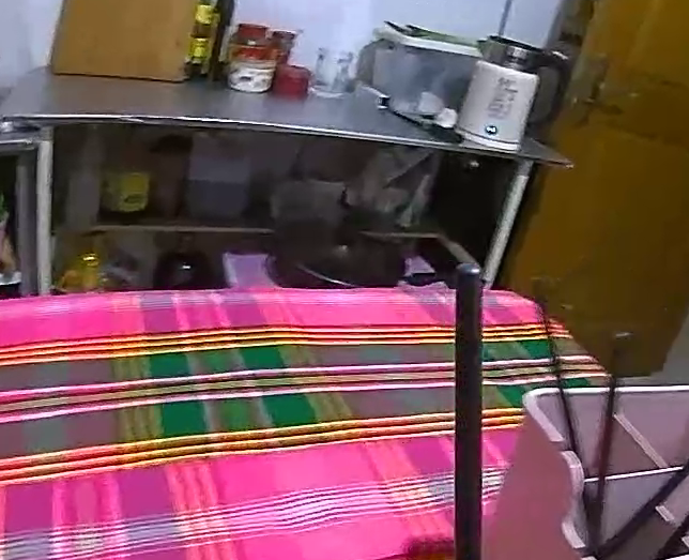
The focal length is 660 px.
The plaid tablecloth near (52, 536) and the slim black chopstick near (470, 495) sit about 32.4 cm from each other.
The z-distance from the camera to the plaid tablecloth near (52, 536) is 33.9 cm.
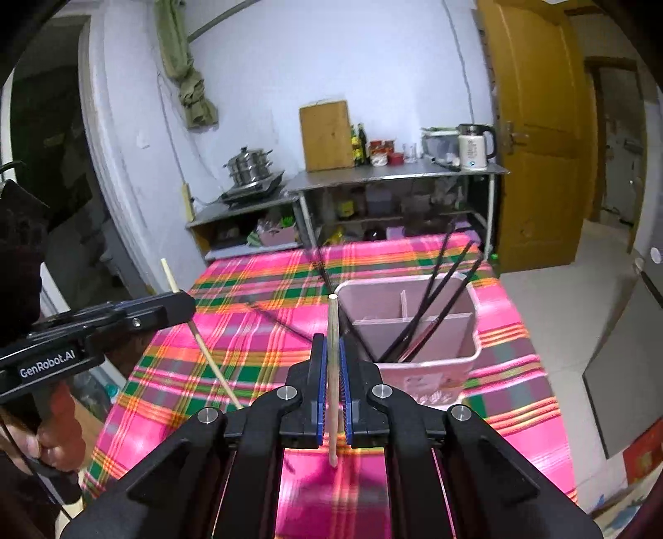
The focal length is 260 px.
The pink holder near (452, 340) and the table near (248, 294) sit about 44.8 cm from each other.
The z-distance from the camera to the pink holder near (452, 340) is 25.4 cm.
